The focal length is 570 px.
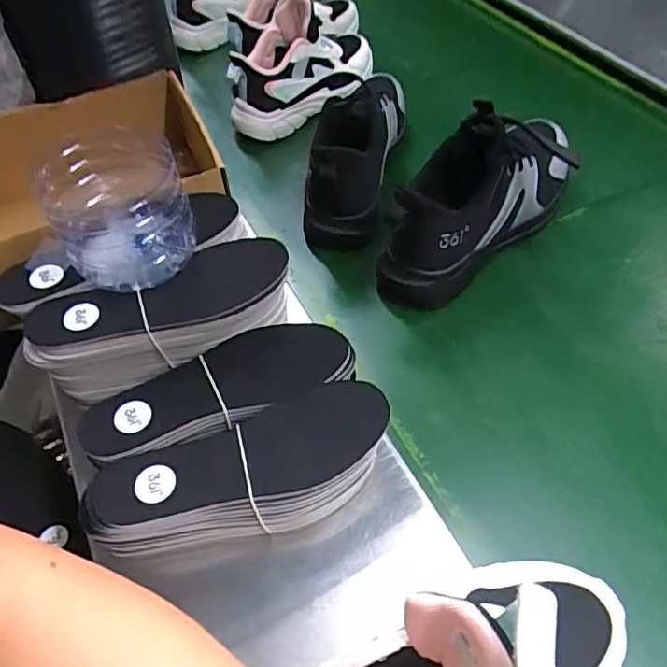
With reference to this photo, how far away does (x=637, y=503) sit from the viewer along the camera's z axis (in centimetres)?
43.9

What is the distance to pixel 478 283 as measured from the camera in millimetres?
586

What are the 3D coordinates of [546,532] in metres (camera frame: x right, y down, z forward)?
(0.161, 0.151, 0.432)

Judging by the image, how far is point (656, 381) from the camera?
1.660ft

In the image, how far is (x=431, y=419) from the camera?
0.509 m

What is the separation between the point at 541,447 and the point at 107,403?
0.352 m

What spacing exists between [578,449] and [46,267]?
46.3cm

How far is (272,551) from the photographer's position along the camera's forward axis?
0.439 meters

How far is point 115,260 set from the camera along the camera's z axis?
0.457 m

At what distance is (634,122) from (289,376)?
0.634 metres

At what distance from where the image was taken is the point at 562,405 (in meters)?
0.495

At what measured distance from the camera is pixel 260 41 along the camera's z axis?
0.697 m

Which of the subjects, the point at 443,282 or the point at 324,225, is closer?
the point at 443,282

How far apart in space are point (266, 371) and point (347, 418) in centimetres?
7.7

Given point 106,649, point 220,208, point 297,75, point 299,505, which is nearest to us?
point 106,649

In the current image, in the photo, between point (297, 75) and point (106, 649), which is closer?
point (106, 649)

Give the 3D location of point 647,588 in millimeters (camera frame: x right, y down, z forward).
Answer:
(223, 181, 406)

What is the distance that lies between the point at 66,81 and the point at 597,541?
0.802 m

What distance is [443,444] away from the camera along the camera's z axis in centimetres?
49.4

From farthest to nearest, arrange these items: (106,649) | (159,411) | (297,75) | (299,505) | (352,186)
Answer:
1. (297,75)
2. (352,186)
3. (159,411)
4. (299,505)
5. (106,649)

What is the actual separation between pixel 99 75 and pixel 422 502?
621mm

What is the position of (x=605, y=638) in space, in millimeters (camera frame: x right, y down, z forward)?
(153, 171, 320)

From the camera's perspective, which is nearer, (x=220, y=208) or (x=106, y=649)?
(x=106, y=649)
